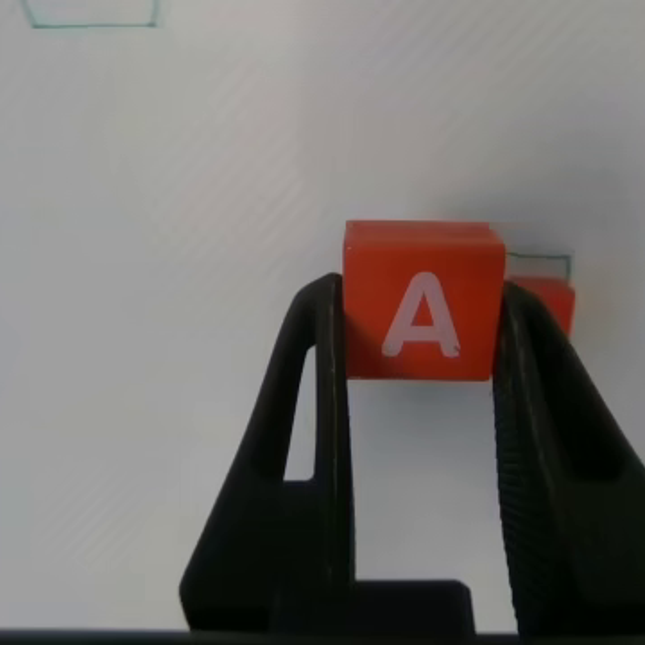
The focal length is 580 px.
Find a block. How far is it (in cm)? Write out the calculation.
Location: (423, 267)
Edges: (424, 223), (424, 378)
Apparent size = 378 − 223 = 155 px
Real size ≈ 3.0 cm
Distance from the camera = focal length × real size ÷ apparent size = 580 × 3.0 ÷ 155 = 11.2 cm
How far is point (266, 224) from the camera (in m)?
0.201
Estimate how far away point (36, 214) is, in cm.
20.3
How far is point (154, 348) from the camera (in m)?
0.219
